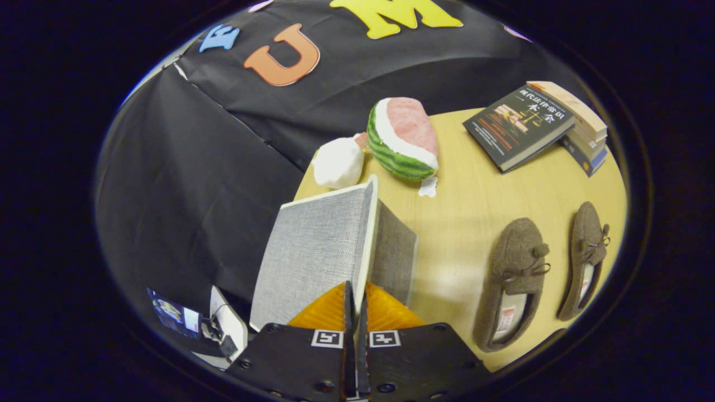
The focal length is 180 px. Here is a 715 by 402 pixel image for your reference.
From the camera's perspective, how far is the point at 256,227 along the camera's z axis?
2.872ft

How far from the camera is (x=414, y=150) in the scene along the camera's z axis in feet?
1.039

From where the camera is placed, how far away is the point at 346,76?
48.6 cm

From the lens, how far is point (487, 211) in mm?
272

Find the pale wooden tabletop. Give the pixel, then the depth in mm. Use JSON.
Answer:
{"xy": [469, 201], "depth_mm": 304}

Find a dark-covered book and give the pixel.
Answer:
(516, 128)

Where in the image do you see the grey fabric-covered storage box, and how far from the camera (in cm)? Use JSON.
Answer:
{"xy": [394, 260], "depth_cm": 21.4}

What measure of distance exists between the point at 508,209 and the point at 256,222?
42.05 inches

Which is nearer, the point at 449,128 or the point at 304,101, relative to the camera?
the point at 449,128

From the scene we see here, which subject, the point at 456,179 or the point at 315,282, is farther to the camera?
the point at 456,179

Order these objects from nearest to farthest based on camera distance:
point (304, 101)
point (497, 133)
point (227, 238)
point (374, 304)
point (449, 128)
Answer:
point (374, 304), point (497, 133), point (449, 128), point (304, 101), point (227, 238)

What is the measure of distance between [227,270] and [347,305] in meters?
1.054

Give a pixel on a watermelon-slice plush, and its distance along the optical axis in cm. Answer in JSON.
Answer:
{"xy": [403, 139], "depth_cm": 32.5}

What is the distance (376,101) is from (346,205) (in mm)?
595

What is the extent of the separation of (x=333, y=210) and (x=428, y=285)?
0.215 meters

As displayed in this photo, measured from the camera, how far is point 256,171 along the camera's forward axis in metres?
0.832

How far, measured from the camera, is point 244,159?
766mm

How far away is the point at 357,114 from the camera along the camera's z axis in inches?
25.55

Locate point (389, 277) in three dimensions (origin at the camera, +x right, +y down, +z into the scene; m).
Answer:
(0.032, 0.101, 0.198)

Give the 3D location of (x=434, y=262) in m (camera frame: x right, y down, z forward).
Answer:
(0.124, 0.115, 0.279)

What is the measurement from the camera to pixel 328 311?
3.54 inches
